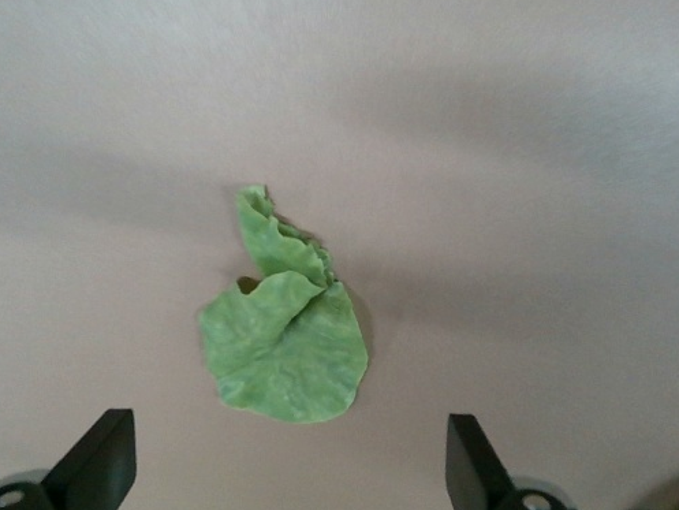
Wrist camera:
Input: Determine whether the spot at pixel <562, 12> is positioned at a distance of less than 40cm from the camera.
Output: yes
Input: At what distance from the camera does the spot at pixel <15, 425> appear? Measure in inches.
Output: ~14.0in
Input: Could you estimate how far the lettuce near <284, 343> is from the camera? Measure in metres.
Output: ~0.311m
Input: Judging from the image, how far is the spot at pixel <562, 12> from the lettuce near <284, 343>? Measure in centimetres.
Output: ~22.4cm
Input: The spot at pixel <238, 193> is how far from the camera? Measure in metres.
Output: ~0.285m
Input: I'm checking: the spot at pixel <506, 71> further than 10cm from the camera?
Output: yes
